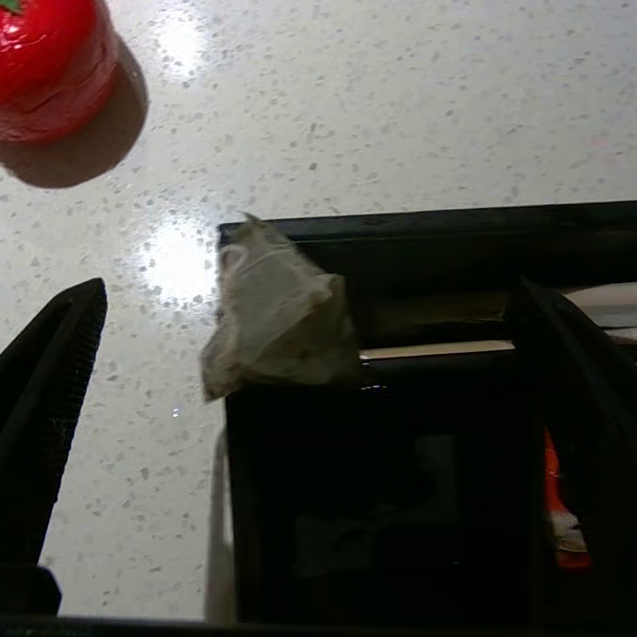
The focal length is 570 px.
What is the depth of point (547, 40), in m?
0.25
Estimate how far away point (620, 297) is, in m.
0.16
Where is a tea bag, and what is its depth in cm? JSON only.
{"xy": [283, 341], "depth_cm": 12.3}
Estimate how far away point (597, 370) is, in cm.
9.4
